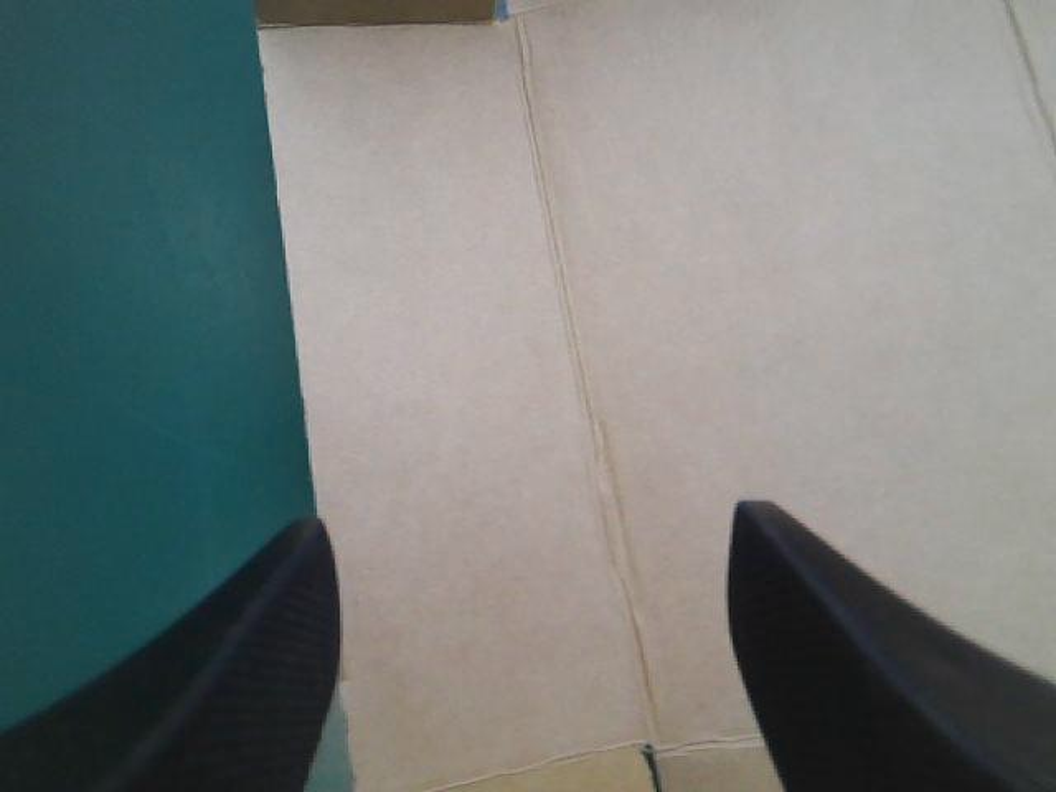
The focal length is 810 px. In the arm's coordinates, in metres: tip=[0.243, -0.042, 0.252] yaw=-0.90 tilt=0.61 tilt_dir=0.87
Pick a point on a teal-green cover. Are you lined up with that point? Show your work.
Teal-green cover: at (155, 449)
Going straight down, the gripper lands at: (598, 553)
Offset right in the image ≈ -0.175 m
Offset up in the image ≈ 0.046 m
Image right, in the arm's axes = (cos(yaw), sin(yaw)) = (cos(-0.90), sin(-0.90)) = (0.622, -0.783)
Image up, in the arm's axes = (-sin(yaw), cos(yaw)) = (0.783, 0.622)
Move = offset right × image right + offset up × image up = -0.175 × (0.622, -0.783) + 0.046 × (0.783, 0.622) = (-0.073, 0.166) m
Goal = tip + move = (0.243, -0.042) + (-0.073, 0.166) = (0.170, 0.124) m
Length of the move = √((-0.073)² + 0.166²) = 0.181 m
Lined up (within 0.02 m)? 0.181 ≥ 0.02, so no
